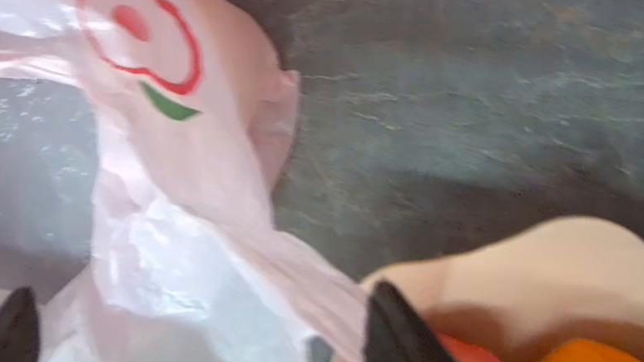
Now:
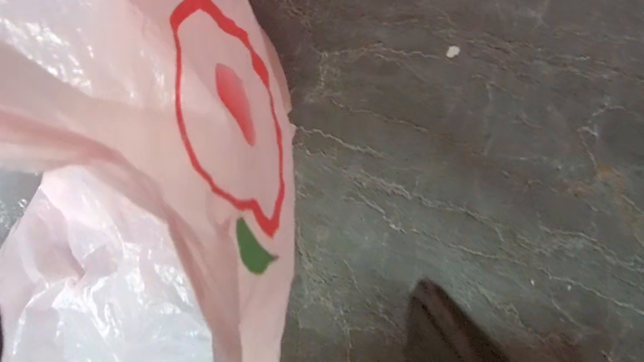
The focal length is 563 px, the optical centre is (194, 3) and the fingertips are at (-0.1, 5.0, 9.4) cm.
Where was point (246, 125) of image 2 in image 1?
[139, 31]
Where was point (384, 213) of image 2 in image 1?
[379, 119]
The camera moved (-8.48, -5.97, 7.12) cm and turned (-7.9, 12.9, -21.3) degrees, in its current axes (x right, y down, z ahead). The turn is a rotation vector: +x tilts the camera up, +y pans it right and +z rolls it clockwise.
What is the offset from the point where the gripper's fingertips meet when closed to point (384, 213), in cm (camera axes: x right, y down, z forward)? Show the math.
In image 1: (379, 119)
Lens distortion: small
Without the rotation = (379, 119) rotated by (7.9, -12.9, 21.3) degrees = (209, 71)
Disparity in x = 209 - 384 = -175 px
Pixels from centre = 209 - 194 = 15 px
Depth = (focal length * move right - pixels from centre * move ahead) / disparity = (563 * (-8.48) - 15 * 7.12) / (-175) = (-4774.24 - 106.8) / (-175) = -4881.04 / (-175) = 27.9 cm
Right of the camera ~ 9.4 cm
Down from the camera ~ 9.8 cm
From the fingertips = (right, down, depth) - fingertips = (9.4, 9.8, 27.9) - (-0.1, 5.0, 9.4) = (9.5, 4.8, 18.5) cm
Between the fingers? no
